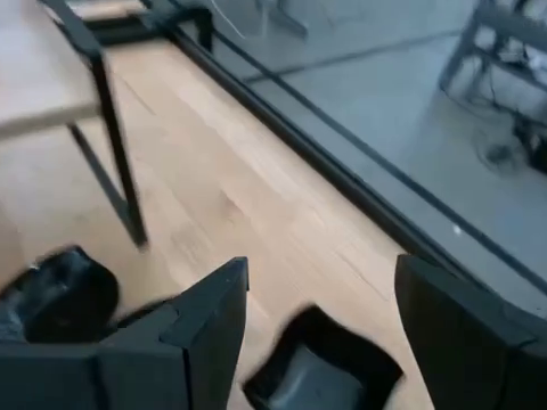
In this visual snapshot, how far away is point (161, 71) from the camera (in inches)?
21.81

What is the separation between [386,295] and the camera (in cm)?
33.0

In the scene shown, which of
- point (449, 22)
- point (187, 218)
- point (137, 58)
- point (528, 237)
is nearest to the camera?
point (187, 218)

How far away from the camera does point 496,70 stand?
2.554m

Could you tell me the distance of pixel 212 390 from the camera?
0.072 meters

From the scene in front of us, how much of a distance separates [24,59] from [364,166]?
164.3cm

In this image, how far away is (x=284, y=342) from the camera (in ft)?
0.927

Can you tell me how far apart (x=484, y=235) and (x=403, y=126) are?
783mm

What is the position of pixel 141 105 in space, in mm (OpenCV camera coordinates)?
(-174, -132, 489)

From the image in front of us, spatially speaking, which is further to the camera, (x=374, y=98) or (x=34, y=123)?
(x=374, y=98)

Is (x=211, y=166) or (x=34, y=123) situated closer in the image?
(x=34, y=123)

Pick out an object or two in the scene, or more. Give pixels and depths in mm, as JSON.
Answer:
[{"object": "lobed dish", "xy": [48, 302], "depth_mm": 265}, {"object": "square dish", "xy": [316, 365], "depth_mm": 274}]

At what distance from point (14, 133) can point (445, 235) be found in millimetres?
1612

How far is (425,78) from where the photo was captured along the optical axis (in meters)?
2.526

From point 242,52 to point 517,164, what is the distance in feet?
5.783

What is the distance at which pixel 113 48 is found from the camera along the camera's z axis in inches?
22.73

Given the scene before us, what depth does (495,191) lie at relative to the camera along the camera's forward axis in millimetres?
1779

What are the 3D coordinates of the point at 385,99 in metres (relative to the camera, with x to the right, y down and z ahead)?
(0.695, -0.652, 2.249)
